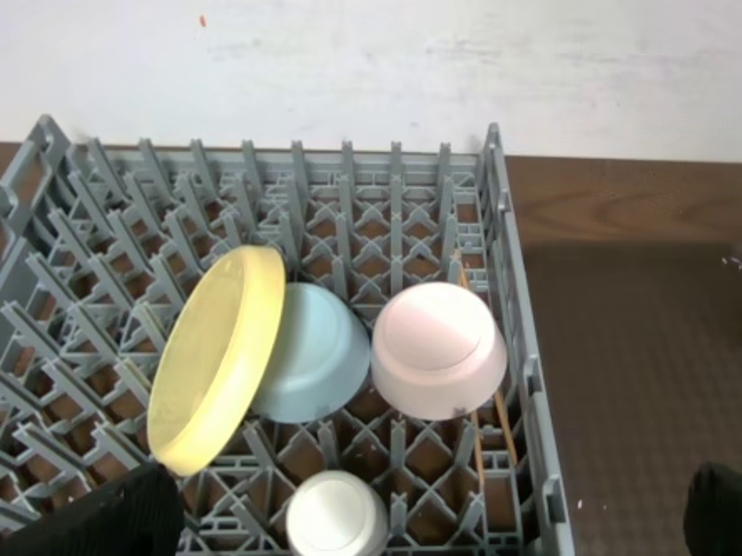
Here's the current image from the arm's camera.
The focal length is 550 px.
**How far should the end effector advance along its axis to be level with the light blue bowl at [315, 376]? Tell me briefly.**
Looks like 0.276 m.

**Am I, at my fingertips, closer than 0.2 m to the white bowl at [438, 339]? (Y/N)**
N

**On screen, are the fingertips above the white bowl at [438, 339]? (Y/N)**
N.

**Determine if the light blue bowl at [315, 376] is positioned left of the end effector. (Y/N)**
Y

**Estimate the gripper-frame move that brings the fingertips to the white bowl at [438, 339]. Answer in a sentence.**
The gripper should go 0.010 m right, 0.144 m down and 0.302 m forward.

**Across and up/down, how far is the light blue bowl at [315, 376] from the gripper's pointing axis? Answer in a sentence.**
It's 0.084 m left and 0.162 m down in the gripper's frame.

